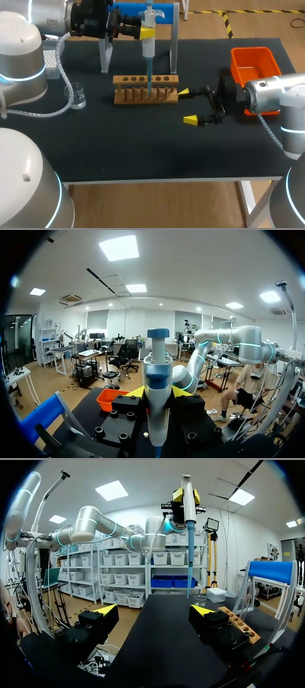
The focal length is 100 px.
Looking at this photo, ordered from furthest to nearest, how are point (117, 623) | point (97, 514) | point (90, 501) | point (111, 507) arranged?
1. point (111, 507)
2. point (90, 501)
3. point (117, 623)
4. point (97, 514)

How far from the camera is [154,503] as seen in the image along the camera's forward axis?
2.274 meters

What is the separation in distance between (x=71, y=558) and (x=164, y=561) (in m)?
3.131

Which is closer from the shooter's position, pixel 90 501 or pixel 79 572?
pixel 90 501

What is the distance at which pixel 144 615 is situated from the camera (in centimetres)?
45.4

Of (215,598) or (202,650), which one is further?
(215,598)

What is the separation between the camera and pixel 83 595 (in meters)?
2.292

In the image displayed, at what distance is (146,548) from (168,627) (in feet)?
1.206

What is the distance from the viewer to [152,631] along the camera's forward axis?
1.068 feet

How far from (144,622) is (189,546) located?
0.362 m

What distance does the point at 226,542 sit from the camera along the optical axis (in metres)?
2.130

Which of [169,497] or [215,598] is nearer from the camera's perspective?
[215,598]

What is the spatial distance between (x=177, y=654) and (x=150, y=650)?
0.080m

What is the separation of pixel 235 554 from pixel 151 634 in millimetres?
3005

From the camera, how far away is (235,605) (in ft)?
1.146

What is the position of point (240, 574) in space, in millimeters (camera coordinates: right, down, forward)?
(2074, 81, 1747)

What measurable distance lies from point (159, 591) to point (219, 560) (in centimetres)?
173.3

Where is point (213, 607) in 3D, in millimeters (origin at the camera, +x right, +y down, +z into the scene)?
(338, 209, 480)

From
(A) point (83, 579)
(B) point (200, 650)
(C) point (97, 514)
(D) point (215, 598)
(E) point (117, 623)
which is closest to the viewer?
(B) point (200, 650)

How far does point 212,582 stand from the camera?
1.866 meters

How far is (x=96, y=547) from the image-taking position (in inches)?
86.25

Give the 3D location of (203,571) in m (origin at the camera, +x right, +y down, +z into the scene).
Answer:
(1.172, 0.011, 2.219)

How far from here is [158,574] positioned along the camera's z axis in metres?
2.458
